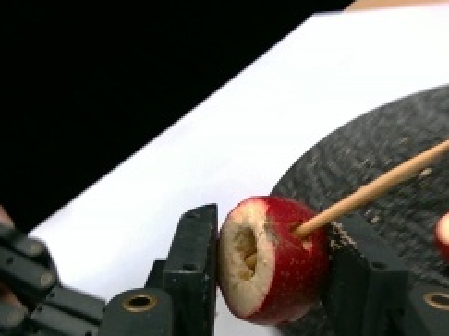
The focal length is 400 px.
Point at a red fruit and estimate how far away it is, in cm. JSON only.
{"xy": [274, 264], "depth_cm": 8.4}
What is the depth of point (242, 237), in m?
0.092
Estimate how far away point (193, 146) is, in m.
0.467
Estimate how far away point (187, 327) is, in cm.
7.4
